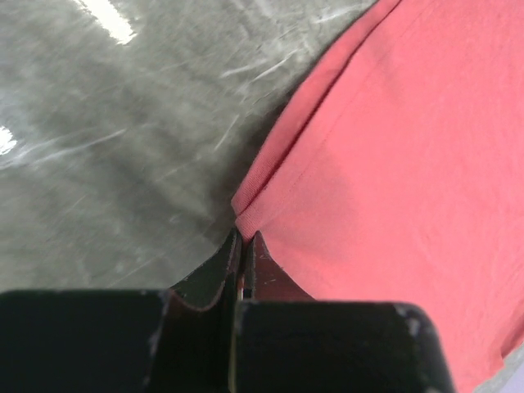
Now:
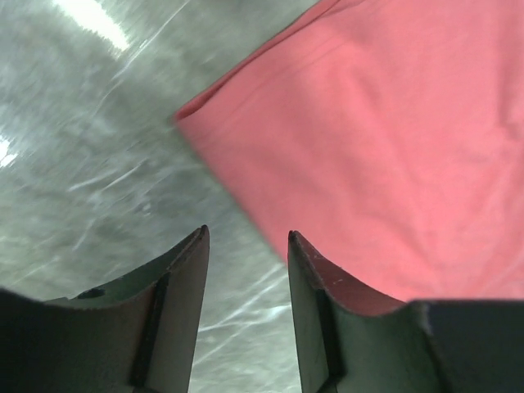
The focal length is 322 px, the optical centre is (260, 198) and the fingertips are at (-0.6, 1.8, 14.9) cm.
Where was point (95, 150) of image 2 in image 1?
[252, 32]
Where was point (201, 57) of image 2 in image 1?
out of view
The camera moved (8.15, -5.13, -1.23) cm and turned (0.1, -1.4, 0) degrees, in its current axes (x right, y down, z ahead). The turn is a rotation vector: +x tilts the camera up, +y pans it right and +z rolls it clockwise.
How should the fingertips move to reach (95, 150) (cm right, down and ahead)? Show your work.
Same point in image 1: (252, 32)
Lens distortion: small
Without the rotation = (252, 32) rotated by (-0.1, 1.4, 0) degrees = (260, 33)
Shift in x = 260 - 95 = 165 px
Pixels from centre = 260 - 260 = 0 px
Depth = (focal length * move right - pixels from centre * move ahead) / shift = (322 * 8.15 - 0 * (-1.23)) / 165 = (2624.3 - 0) / 165 = 2624.3 / 165 = 15.9 cm
Right of the camera: about -8.3 cm
Down from the camera: about -2.4 cm
From the fingertips = (right, down, depth) - fingertips = (-8.3, -2.4, 15.9) - (-0.6, 1.8, 14.9) = (-7.7, -4.2, 1.0) cm
Between the fingers? no
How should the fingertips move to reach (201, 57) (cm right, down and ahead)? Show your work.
Same point in image 1: out of view, so can't triangulate
Estimated depth: about 16.5 cm
Right of the camera = (x - centre x) * depth / focal length = (201 - 260) * 16.5 / 322 = -3.0 cm
Down from the camera = (y - centre y) * depth / focal length = (57 - 198) * 16.5 / 322 = -7.2 cm
From the fingertips = (right, down, depth) - fingertips = (-3.0, -7.2, 16.5) - (-0.6, 1.8, 14.9) = (-2.4, -9.0, 1.6) cm
Between the fingers? no
